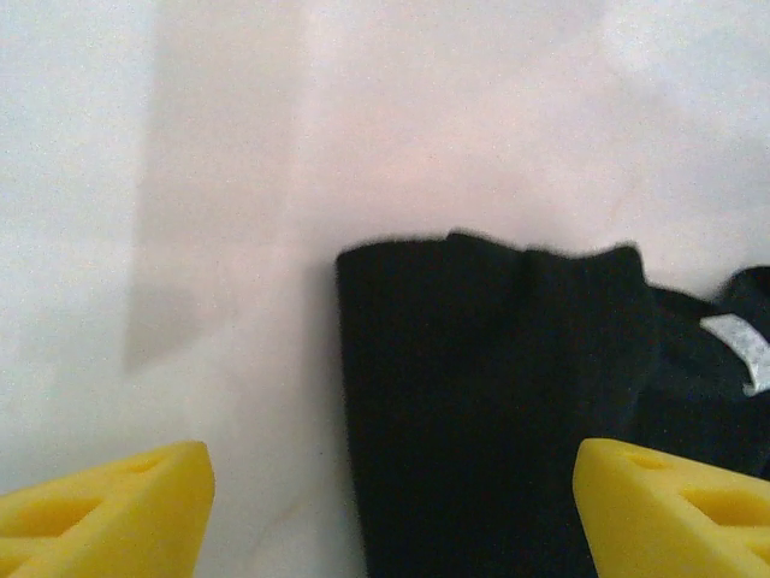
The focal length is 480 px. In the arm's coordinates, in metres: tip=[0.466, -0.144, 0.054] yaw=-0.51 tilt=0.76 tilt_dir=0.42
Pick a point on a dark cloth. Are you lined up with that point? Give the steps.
Dark cloth: pixel (493, 355)
Where the gripper would land if lowered straight down: (337, 442)
Offset right in the image ~ 0.034 m
Offset up in the image ~ 0.020 m
Image right, in the arm's axes = (cos(yaw), sin(yaw)) = (cos(-0.51), sin(-0.51)) = (0.873, -0.488)
Image up, in the arm's axes = (-sin(yaw), cos(yaw)) = (0.488, 0.873)
Move = offset right * image right + offset up * image up = 0.034 * (0.873, -0.488) + 0.020 * (0.488, 0.873) = (0.039, 0.001) m
Goal = tip + move = (0.466, -0.144) + (0.039, 0.001) = (0.505, -0.143) m
Length of the move = sqrt(0.039**2 + 0.001**2) = 0.039 m
Lined up (within 0.02 m)? 0.039 >= 0.02, so no
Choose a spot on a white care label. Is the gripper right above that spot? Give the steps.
White care label: pixel (734, 330)
Where the gripper would land if lowered straight down: (337, 442)
Offset right in the image ~ 0.139 m
Offset up in the image ~ 0.028 m
Image right, in the arm's axes = (cos(yaw), sin(yaw)) = (cos(-0.51), sin(-0.51)) = (0.873, -0.488)
Image up, in the arm's axes = (-sin(yaw), cos(yaw)) = (0.488, 0.873)
Move = offset right * image right + offset up * image up = 0.139 * (0.873, -0.488) + 0.028 * (0.488, 0.873) = (0.135, -0.043) m
Goal = tip + move = (0.466, -0.144) + (0.135, -0.043) = (0.601, -0.187) m
Length of the move = sqrt(0.135**2 + (-0.043)**2) = 0.142 m
Lined up (within 0.02 m)? 0.142 >= 0.02, so no
